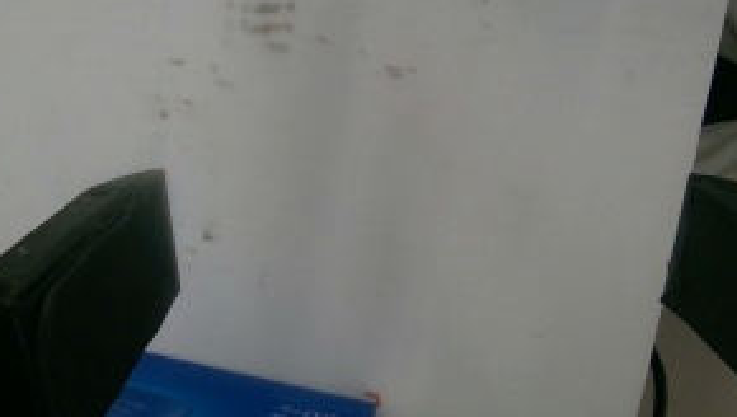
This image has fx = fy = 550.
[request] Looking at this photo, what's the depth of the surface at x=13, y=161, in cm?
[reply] 33.9 centimetres.
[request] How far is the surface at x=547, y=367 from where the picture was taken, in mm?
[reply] 313 millimetres.
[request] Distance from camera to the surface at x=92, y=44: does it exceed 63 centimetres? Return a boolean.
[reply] False
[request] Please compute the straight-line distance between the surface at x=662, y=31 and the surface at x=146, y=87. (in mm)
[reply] 285 millimetres.
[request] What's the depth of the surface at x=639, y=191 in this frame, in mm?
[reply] 292 millimetres.
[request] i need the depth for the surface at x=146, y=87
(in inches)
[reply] 12.6 inches.
